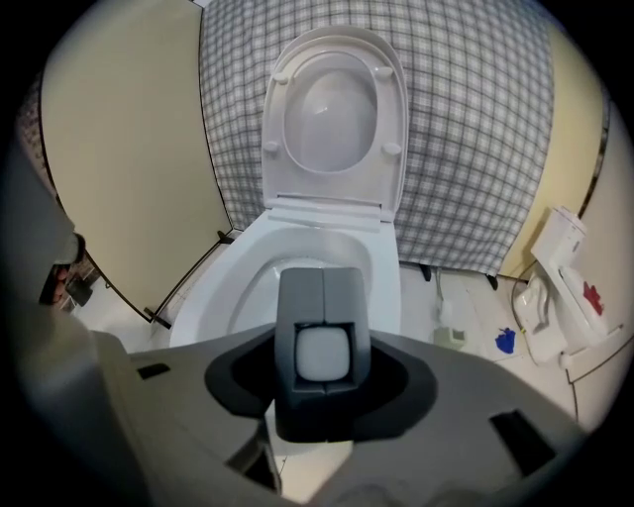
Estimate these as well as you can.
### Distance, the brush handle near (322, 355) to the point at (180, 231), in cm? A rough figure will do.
Approx. 105 cm.

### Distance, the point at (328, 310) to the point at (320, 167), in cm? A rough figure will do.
Approx. 42 cm.

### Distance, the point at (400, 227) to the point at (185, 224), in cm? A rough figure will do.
Approx. 121 cm.

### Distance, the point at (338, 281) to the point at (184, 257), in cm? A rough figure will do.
Approx. 107 cm.

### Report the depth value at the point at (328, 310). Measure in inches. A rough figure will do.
Approx. 3 in.

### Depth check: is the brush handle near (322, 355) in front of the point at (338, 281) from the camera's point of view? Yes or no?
Yes.

